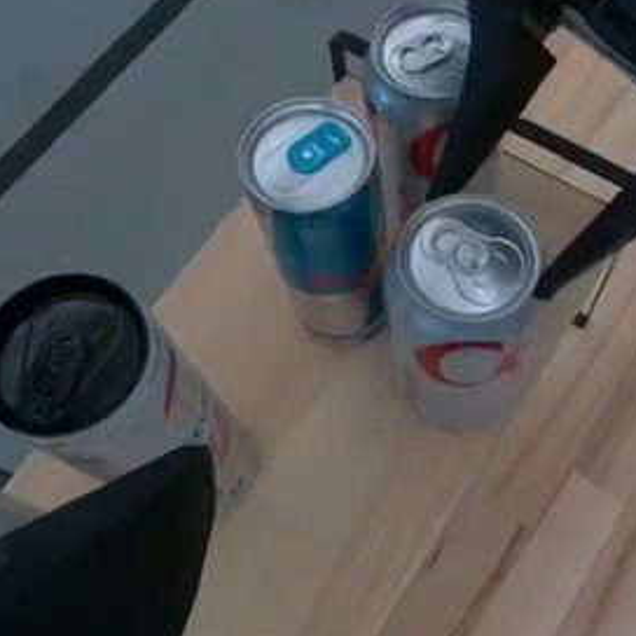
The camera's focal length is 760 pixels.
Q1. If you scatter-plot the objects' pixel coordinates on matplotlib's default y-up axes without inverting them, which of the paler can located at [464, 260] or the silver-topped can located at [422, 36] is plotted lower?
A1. The silver-topped can

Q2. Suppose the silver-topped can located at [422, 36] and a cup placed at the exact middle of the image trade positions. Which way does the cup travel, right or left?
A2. Right

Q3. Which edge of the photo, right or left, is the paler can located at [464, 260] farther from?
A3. Left

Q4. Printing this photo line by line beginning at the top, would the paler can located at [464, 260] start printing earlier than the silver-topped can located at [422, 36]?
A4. No

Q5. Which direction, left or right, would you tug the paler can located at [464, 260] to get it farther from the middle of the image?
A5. Right

